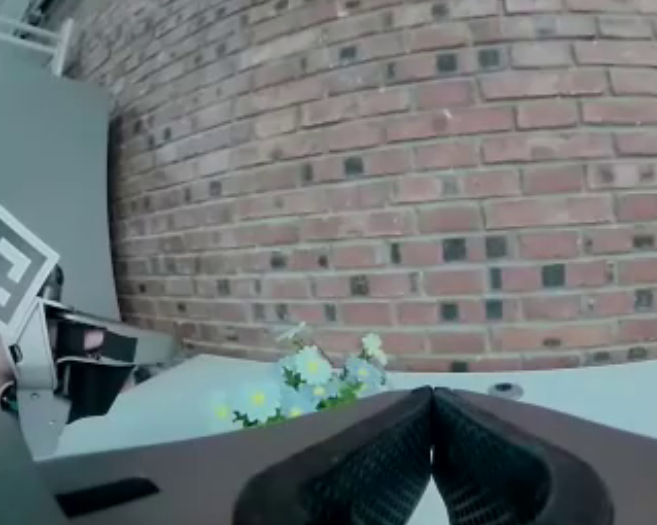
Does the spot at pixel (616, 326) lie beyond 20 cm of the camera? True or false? true
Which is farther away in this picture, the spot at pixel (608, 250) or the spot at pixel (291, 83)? the spot at pixel (291, 83)
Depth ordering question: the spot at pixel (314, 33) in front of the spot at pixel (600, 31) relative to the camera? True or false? false
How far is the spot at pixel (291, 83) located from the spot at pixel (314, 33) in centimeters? 11.9 cm
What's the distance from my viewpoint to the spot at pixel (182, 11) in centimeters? 79.0 cm
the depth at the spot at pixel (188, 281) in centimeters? 85.9 cm
